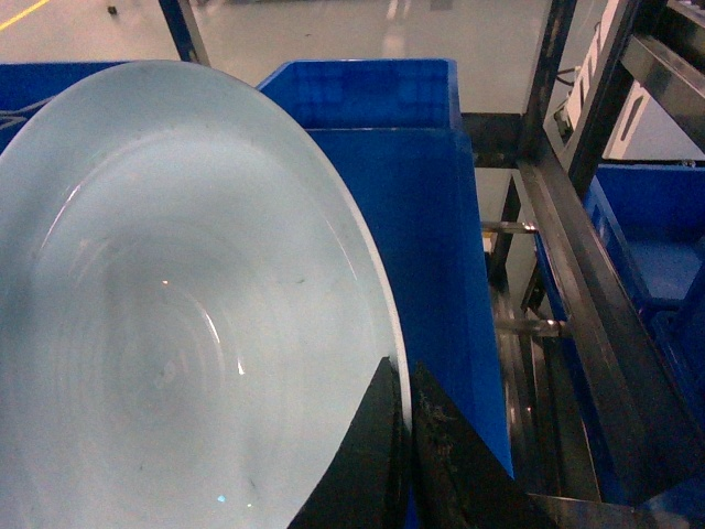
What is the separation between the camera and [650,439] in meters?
0.380

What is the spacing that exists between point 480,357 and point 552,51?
727 mm

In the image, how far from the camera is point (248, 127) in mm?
115

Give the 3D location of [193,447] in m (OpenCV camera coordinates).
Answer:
(-0.050, 0.052, 0.131)

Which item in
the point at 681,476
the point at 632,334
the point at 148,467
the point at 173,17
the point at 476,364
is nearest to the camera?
the point at 148,467

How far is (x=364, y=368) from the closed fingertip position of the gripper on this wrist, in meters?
0.008

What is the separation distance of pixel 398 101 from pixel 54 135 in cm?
81.9

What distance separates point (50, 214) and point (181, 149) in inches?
2.25

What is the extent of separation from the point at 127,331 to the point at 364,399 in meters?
0.098

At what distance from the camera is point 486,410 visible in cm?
21.1

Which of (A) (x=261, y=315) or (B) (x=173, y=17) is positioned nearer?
(A) (x=261, y=315)

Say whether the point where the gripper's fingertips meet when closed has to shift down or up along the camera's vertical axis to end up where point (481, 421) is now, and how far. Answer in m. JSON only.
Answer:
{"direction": "down", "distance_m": 0.045}

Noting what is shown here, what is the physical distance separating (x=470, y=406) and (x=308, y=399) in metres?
0.133

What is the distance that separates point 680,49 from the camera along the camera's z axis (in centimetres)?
61.9

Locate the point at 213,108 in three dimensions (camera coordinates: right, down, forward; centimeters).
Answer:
(-4.0, -4.5, 11.8)

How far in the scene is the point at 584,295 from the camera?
0.547 metres

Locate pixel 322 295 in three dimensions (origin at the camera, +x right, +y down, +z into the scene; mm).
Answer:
(-10, 5, 112)

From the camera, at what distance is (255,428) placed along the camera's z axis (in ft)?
0.403

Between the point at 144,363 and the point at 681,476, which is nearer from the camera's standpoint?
the point at 144,363

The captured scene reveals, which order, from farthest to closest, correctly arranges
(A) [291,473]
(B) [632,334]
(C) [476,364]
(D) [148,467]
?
(B) [632,334] > (C) [476,364] > (D) [148,467] > (A) [291,473]

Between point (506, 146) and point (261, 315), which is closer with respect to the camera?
point (261, 315)

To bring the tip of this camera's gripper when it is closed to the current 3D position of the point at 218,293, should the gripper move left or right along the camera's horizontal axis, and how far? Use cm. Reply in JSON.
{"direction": "left", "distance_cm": 5.1}

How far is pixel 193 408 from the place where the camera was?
0.132 m

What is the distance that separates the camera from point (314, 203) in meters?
0.108

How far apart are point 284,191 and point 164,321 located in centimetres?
6.0

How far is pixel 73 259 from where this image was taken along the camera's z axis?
149 mm

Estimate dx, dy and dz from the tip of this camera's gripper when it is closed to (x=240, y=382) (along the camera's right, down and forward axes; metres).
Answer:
(-0.043, 0.008, 0.025)
